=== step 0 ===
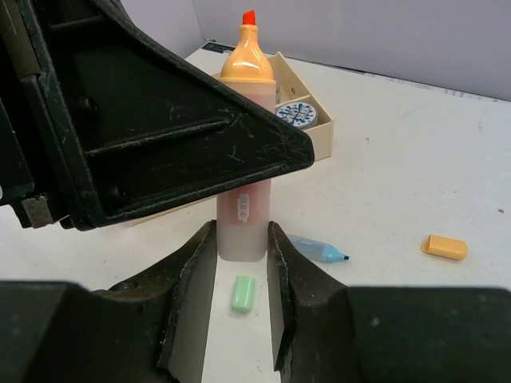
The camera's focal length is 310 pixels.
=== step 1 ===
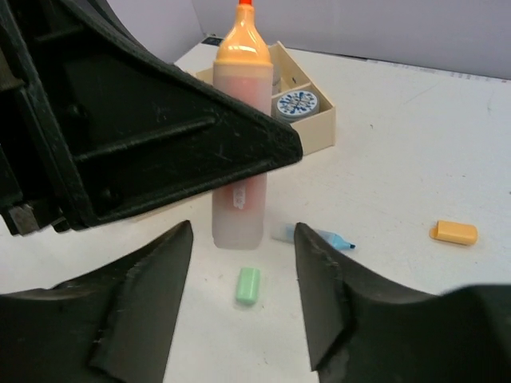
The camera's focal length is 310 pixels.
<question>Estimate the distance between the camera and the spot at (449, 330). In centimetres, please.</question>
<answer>roughly 3.7 centimetres</answer>
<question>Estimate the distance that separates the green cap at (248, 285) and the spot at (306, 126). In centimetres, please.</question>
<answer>roughly 23.0 centimetres</answer>
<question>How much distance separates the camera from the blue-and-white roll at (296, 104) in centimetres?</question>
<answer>roughly 44.8 centimetres</answer>
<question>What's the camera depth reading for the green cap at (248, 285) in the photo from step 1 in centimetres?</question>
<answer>roughly 35.9 centimetres</answer>
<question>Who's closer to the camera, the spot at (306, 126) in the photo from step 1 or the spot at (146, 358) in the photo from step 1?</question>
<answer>the spot at (146, 358) in the photo from step 1</answer>
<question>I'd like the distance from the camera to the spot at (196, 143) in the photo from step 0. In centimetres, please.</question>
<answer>roughly 11.2 centimetres</answer>
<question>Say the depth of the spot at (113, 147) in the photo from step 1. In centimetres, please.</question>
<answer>roughly 10.8 centimetres</answer>
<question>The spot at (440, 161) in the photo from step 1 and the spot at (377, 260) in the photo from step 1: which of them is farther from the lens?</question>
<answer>the spot at (440, 161) in the photo from step 1</answer>
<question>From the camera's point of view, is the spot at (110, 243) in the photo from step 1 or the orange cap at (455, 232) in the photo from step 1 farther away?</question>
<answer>the spot at (110, 243) in the photo from step 1</answer>
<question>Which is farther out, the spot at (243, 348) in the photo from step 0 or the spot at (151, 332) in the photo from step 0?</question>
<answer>the spot at (243, 348) in the photo from step 0</answer>
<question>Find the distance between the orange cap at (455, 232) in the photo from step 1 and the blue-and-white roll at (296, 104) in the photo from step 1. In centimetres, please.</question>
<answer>roughly 25.9 centimetres</answer>
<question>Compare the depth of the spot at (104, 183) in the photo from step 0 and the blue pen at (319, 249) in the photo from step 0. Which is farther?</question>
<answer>the blue pen at (319, 249) in the photo from step 0</answer>
